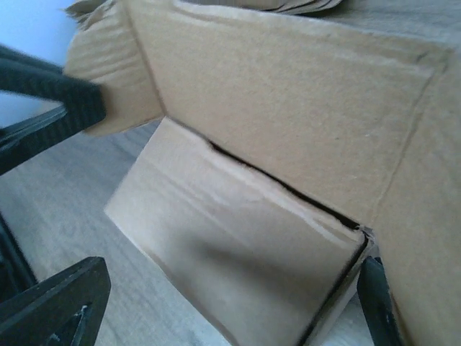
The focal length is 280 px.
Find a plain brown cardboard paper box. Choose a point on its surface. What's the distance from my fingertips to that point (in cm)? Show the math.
Where the fingertips would meet: at (233, 274), depth ≈ 9.5 cm
Plain brown cardboard paper box: at (256, 257), depth ≈ 9.9 cm
Forward = object depth - fingertip depth = 9.9 - 9.5 = 0.4 cm
Right of the fingertips ≈ 0.8 cm
Down from the fingertips ≈ -0.5 cm
Total distance = sqrt(forward^2 + right^2 + down^2) = sqrt(0.4^2 + 0.8^2 + (-0.5)^2) = 1.0 cm
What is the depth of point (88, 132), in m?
0.130
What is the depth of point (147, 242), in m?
0.122
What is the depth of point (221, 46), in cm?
8.6
